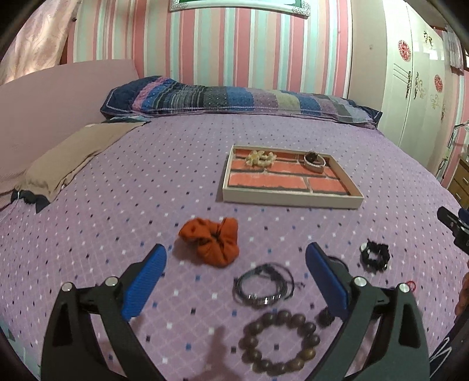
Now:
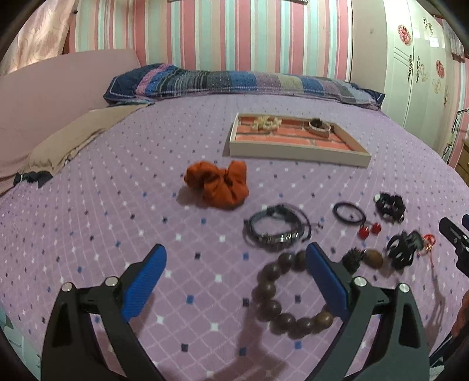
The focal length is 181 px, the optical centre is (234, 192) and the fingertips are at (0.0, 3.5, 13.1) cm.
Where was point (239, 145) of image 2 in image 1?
[232, 192]
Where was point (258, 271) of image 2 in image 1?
[244, 326]
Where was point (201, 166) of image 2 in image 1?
[194, 231]
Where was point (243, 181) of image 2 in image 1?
[233, 242]
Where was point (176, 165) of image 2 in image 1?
[170, 211]
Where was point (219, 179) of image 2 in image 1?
[212, 242]
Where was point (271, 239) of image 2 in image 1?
[257, 301]
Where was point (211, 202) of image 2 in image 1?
[204, 260]
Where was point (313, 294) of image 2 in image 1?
[289, 343]
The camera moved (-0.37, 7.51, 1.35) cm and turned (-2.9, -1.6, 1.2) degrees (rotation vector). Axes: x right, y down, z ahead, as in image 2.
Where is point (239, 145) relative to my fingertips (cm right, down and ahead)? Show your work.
Match in image 1: (232, 192)
Lens distortion: small
Without the rotation = (232, 192) rotated by (2.9, 1.6, -1.2) degrees = (237, 183)
Shift in y = 183 - 145 = 38 px
Pixels from centre = 183 - 192 = -9 px
Depth = (focal length * move down - pixels from centre * move ahead) / shift = (181 * 7.51 - (-9) * 1.35) / 38 = (1359.31 - (-12.15)) / 38 = 1371.46 / 38 = 36.1 cm
Right of the camera ≈ 0.9 cm
Down from the camera ≈ -9.6 cm
Offset = (right, down, depth) - fingertips = (0.9, -9.6, 36.1) - (0.0, 3.5, 13.1) = (0.9, -13.1, 23.0) cm
Between the fingers? no
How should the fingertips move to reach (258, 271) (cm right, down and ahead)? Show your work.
Match in image 1: (244, 326)
Lens distortion: too large to triangulate
Estimated depth ≈ 17.5 cm
Right of the camera ≈ 2.5 cm
Down from the camera ≈ 8.3 cm
Offset = (right, down, depth) - fingertips = (2.5, 8.3, 17.5) - (0.0, 3.5, 13.1) = (2.5, 4.8, 4.4) cm
Between the fingers? no
